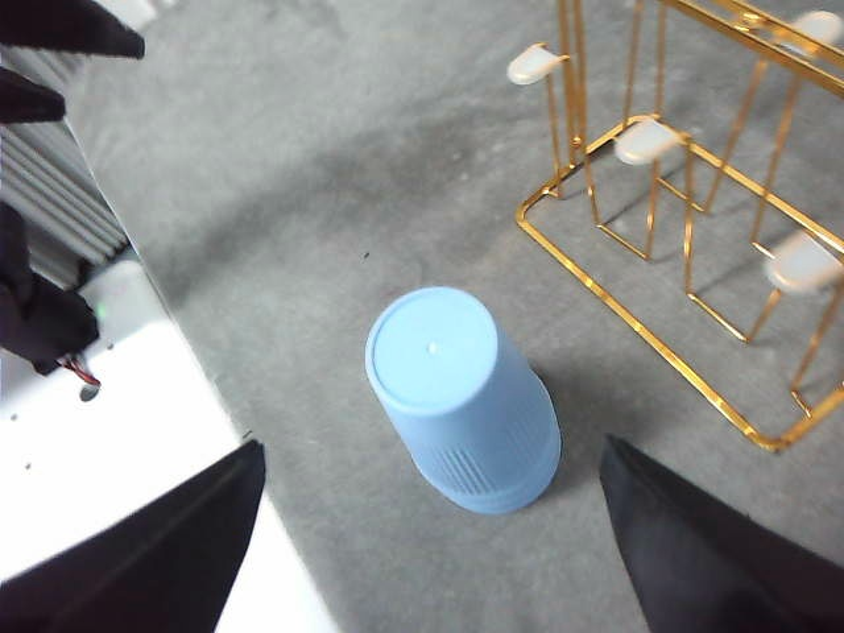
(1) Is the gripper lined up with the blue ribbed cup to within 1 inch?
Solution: no
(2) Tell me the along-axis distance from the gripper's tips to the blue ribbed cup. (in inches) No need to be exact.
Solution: approx. 4 inches
